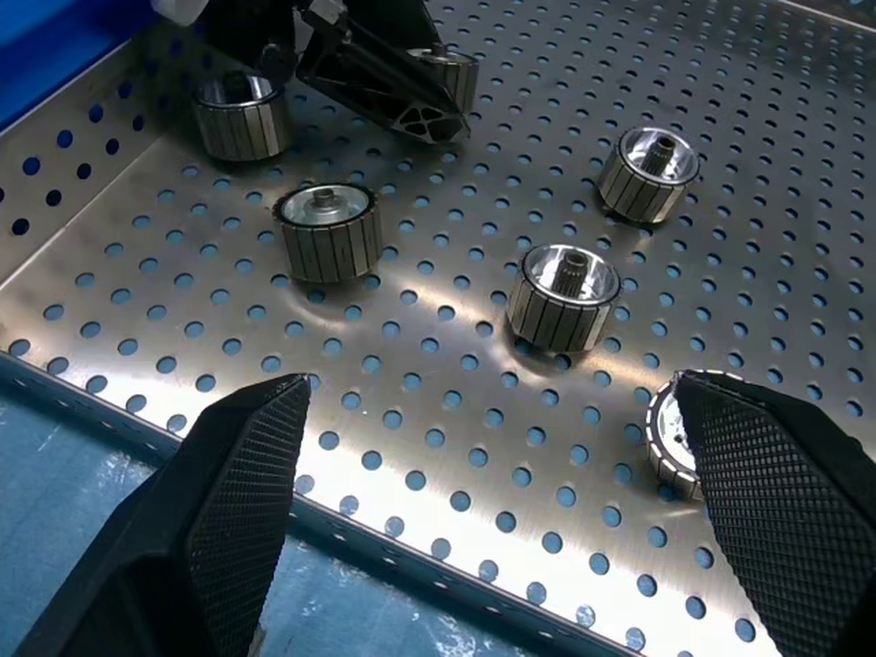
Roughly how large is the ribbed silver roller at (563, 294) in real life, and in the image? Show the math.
True size: about 3.9 cm
Endpoints: (546, 349), (579, 248)
Size in pixels = sqrt((579 - 546)^2 + (349 - 248)^2) = 106 px
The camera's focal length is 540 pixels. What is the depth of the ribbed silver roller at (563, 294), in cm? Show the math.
Distance from the camera = focal length * true size / size in pixels = 540 * 3.9 / 106 = 19.9 cm
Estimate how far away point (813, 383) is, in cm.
21.5
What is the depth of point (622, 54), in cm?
32.4
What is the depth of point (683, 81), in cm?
31.7
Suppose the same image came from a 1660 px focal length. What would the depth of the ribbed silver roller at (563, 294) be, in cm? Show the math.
Distance from the camera = focal length * true size / size in pixels = 1660 * 3.9 / 106 = 61.1 cm
